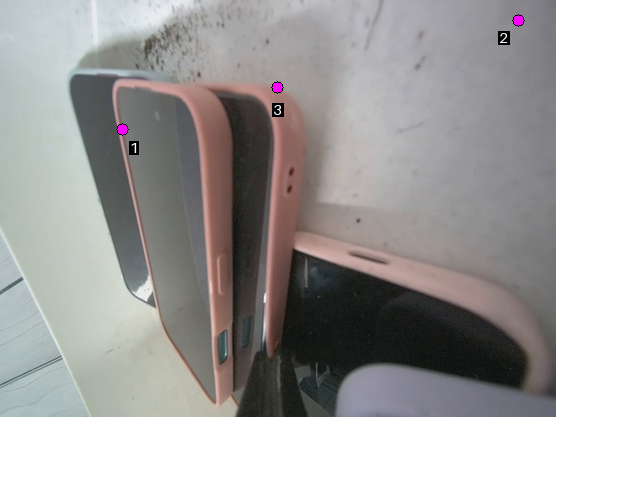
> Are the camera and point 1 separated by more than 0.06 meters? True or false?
True
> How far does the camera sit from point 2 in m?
Around 0.045 meters
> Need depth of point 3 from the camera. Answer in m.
Around 0.079 meters
